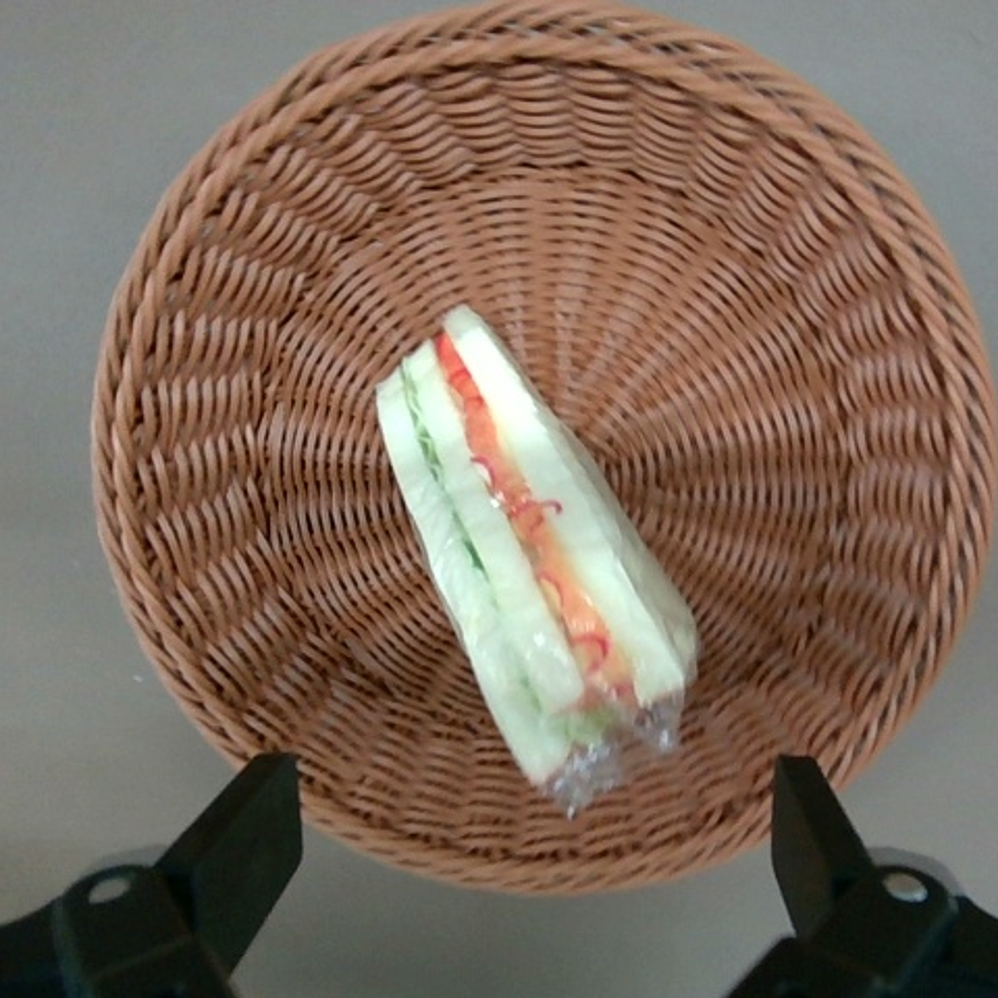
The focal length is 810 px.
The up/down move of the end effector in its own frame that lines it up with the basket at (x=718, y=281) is 11.1 centimetres up.
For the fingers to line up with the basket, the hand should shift 5.4 centimetres right.
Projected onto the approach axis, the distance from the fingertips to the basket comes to 14.0 centimetres.
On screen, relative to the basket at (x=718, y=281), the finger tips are lower.
